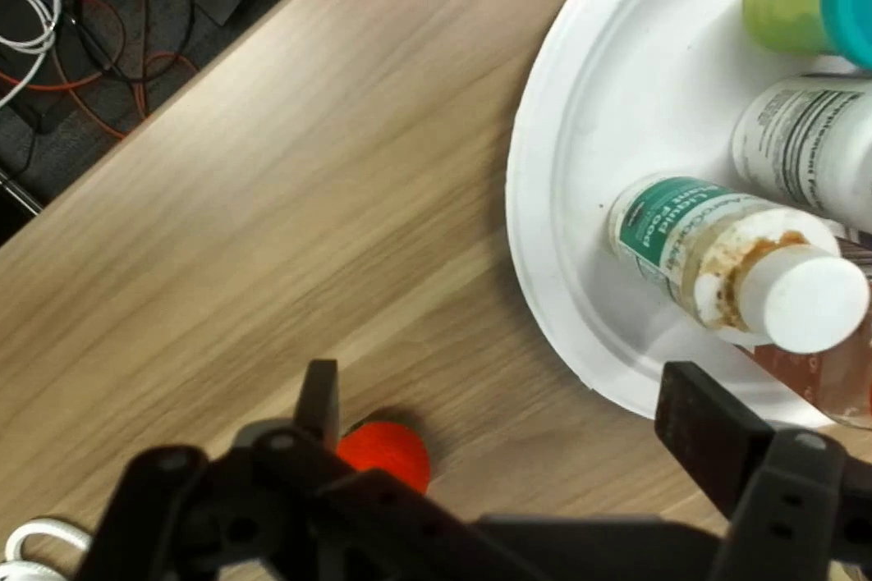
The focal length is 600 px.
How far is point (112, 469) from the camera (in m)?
0.288
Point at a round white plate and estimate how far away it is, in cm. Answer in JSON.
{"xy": [652, 72], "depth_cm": 22.4}
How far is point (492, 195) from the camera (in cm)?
24.2
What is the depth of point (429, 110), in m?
0.231
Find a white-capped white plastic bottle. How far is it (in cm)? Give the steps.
Location: (736, 253)
Endpoints: (715, 333), (758, 198)
Apparent size = √((758 - 715)² + (333 - 198)²) = 142 px
Actual size ≈ 4.3 cm
Distance = focal length · actual size / apparent size = 600 · 4.3 / 142 = 18.2 cm
